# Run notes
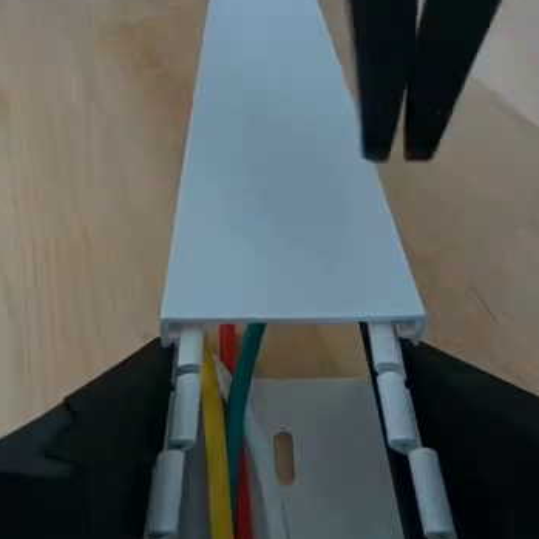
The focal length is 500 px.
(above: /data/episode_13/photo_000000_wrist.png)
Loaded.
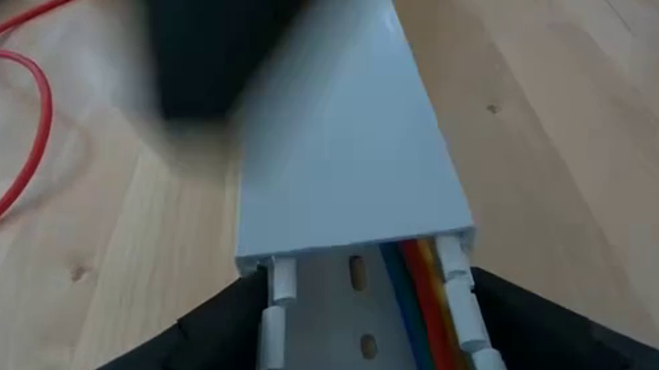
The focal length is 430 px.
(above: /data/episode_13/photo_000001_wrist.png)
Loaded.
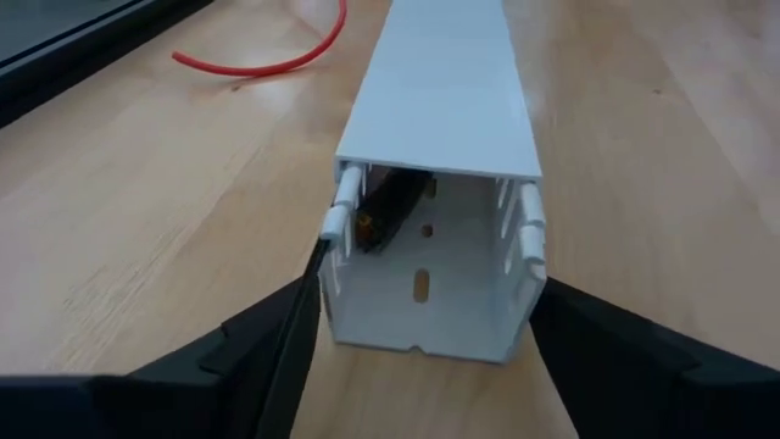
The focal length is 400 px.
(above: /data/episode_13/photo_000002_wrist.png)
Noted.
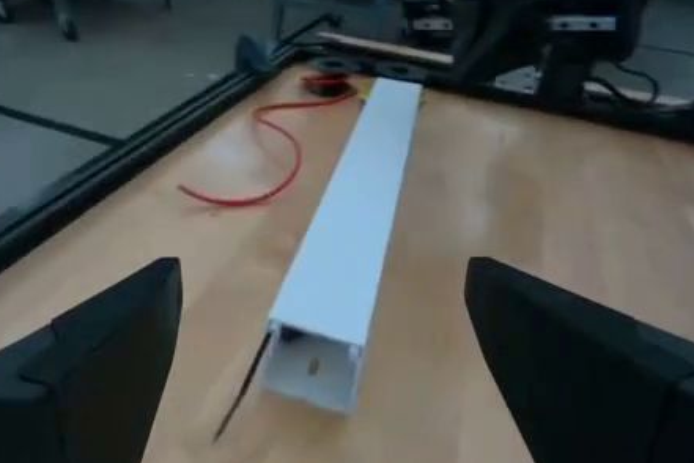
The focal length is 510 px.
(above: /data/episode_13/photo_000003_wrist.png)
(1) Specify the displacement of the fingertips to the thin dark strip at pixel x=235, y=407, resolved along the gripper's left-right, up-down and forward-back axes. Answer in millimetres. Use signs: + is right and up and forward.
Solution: [-37, -145, 119]
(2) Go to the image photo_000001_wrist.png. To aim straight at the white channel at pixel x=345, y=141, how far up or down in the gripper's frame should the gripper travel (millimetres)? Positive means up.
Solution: 33
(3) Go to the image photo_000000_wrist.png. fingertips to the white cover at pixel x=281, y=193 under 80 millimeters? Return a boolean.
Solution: true
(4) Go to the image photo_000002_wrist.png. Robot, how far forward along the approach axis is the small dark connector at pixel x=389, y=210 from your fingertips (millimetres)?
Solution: 30
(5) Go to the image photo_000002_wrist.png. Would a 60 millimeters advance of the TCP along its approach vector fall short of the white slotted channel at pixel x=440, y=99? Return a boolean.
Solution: false
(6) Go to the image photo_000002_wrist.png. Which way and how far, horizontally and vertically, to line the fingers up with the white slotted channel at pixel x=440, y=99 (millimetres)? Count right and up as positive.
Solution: [4, 50]
